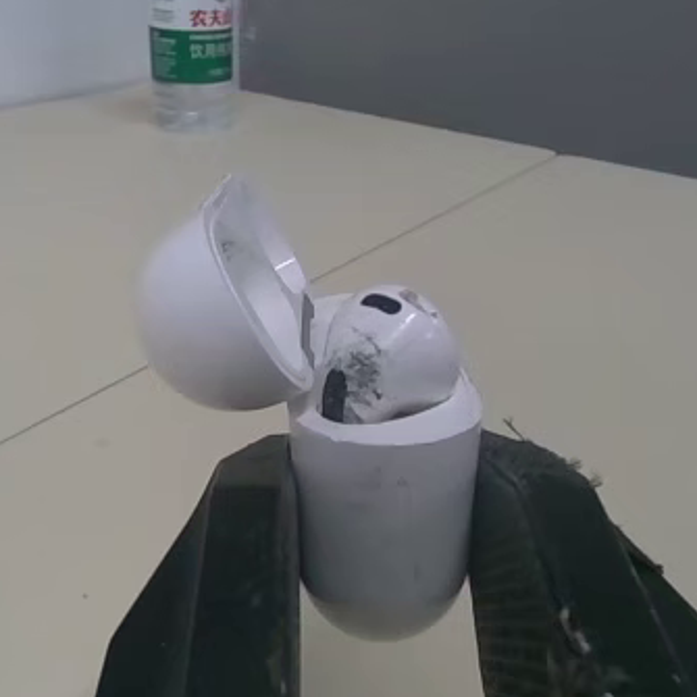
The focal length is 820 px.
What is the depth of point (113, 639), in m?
0.066
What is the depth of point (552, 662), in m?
0.064
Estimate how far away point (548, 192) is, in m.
0.524
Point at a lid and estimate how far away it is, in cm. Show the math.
Location: (223, 304)
Opposite edges: (181, 226), (270, 405)
Apparent size = sqrt((270 - 181)**2 + (405 - 226)**2) = 200 px
Real size ~ 1.9 cm
Distance from the camera = focal length * real size / apparent size = 820 * 1.9 / 200 = 7.8 cm
